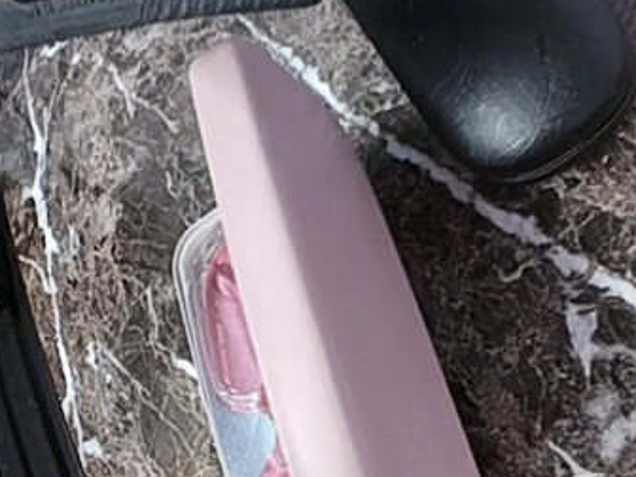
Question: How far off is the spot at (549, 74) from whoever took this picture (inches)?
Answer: 6.0 inches

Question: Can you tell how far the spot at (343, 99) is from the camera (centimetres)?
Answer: 23.1 centimetres

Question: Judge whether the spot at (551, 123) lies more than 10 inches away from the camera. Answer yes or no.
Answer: No

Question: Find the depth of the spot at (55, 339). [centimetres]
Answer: 29.8 centimetres

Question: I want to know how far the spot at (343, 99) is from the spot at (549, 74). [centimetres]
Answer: 9.4 centimetres

